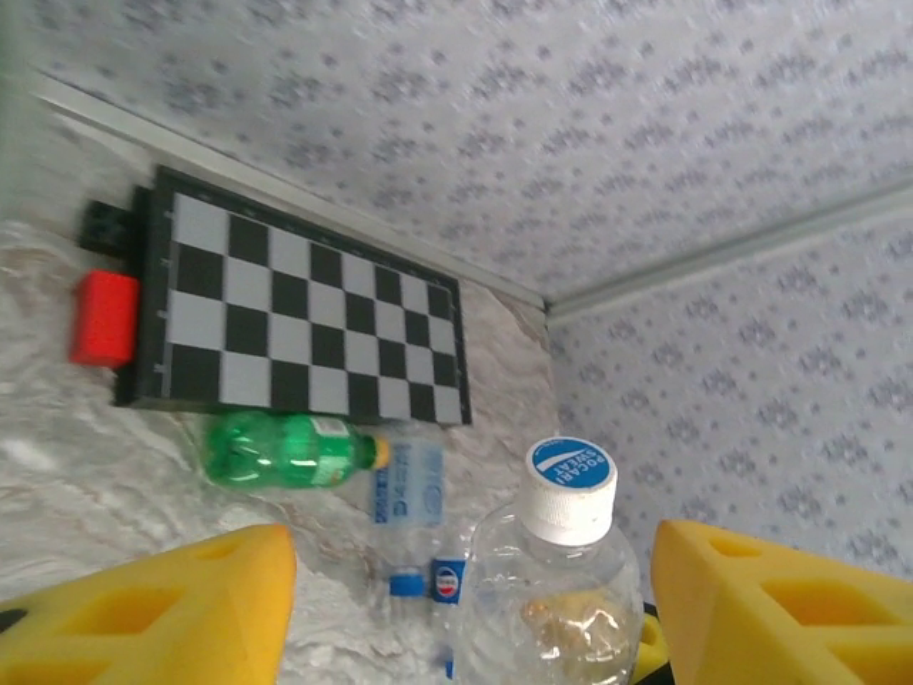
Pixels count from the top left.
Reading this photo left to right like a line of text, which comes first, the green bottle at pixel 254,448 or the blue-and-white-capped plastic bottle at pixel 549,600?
The green bottle
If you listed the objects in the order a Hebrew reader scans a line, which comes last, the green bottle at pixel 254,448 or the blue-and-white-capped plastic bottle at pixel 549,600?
The green bottle
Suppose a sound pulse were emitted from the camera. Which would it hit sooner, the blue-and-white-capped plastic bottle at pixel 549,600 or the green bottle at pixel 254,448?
The blue-and-white-capped plastic bottle
